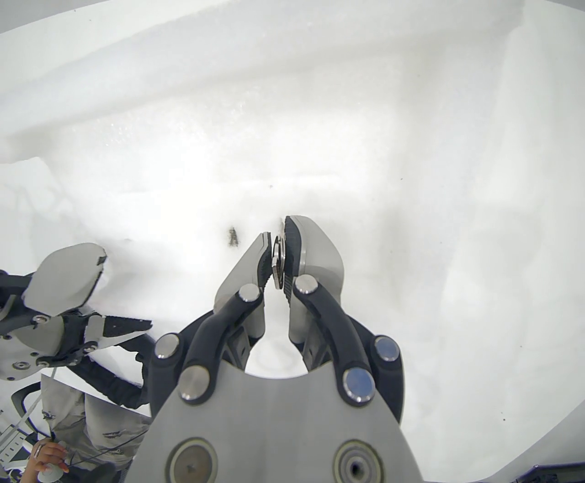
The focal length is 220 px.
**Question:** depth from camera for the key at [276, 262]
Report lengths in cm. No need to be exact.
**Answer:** 12 cm

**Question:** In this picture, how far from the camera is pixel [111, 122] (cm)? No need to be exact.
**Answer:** 17 cm

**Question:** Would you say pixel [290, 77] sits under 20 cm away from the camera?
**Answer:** yes

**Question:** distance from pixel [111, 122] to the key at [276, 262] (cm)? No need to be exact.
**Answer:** 18 cm

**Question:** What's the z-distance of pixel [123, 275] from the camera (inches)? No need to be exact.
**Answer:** 10 in

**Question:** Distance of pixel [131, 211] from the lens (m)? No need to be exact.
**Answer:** 0.20 m

